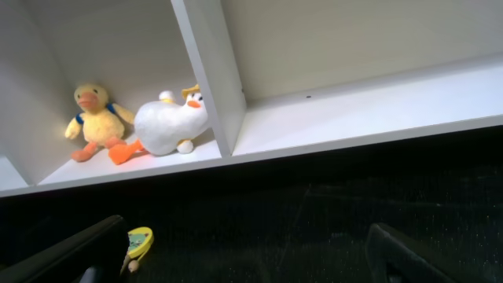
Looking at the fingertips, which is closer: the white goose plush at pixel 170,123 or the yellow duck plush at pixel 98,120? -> white goose plush
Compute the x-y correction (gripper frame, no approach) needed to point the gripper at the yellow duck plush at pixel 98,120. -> left 0.266 m, down 0.099 m
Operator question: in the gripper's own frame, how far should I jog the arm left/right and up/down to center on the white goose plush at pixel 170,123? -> left 0.111 m, down 0.063 m
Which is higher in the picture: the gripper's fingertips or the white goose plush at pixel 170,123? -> the white goose plush at pixel 170,123
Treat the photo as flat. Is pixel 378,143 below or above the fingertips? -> above
